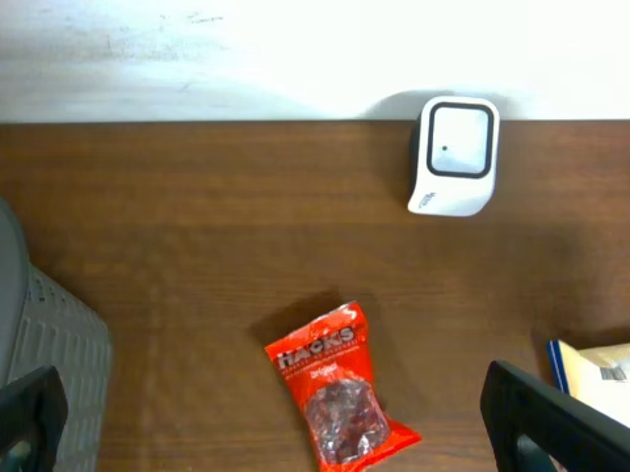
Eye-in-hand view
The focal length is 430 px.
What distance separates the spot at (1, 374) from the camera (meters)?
Estimated at 0.204 m.
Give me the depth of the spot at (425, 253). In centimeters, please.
Roughly 54.6 cm from the viewpoint.
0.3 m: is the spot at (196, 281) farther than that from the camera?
Yes.
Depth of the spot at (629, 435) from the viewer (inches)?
2.7 in from the camera.
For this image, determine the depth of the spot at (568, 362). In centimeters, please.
Roughly 48.4 cm.
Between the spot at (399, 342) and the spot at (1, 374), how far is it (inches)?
~15.9 in
